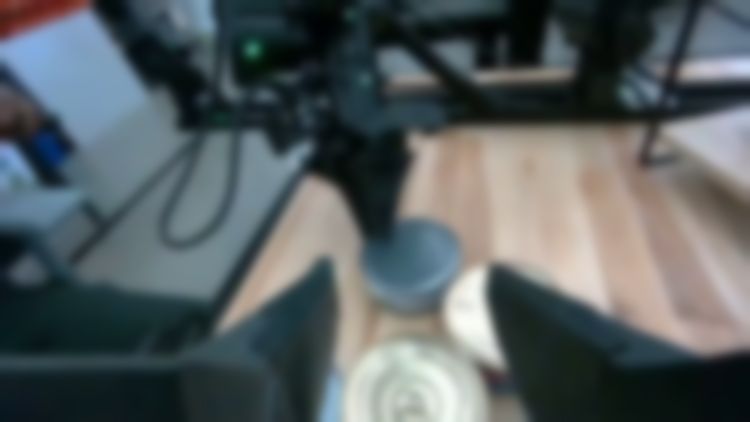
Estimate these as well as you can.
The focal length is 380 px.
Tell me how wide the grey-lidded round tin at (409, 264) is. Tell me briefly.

80 mm

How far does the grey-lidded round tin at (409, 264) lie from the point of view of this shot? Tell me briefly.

The grey-lidded round tin at (409, 264) sits about 311 mm away.

